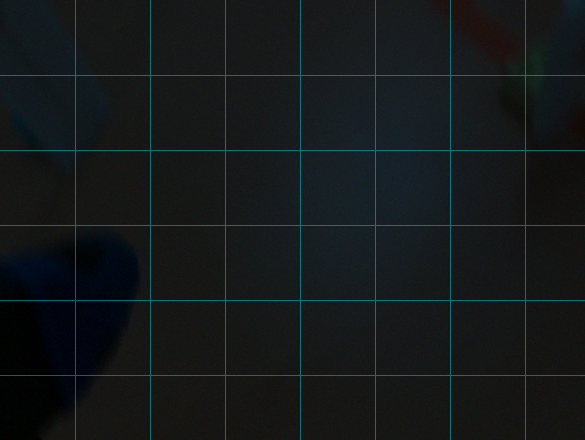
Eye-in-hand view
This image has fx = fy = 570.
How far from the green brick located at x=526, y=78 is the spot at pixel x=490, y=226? About 8.1 cm.
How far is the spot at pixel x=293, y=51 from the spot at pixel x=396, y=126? About 7.9 cm.
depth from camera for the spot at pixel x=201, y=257 About 28.7 cm.
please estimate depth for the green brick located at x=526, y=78 About 29.1 cm.
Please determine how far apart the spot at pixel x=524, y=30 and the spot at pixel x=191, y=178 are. About 20.8 cm.
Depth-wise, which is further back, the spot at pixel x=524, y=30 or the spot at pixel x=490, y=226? The spot at pixel x=524, y=30.
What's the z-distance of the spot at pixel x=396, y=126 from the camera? About 30.7 cm.
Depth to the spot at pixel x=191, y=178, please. About 30.7 cm.
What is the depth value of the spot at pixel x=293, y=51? About 33.6 cm.
